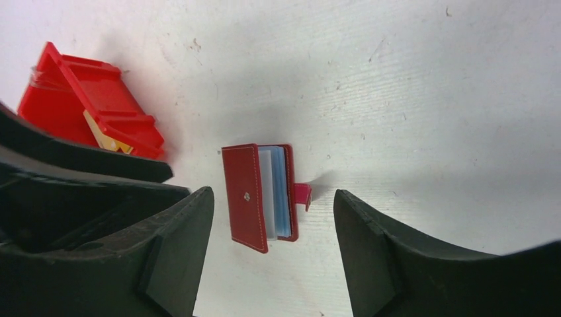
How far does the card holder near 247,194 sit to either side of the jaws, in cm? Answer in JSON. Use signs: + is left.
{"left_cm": 2.8}
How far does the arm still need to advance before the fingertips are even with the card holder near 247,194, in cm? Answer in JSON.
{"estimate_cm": 7.4}
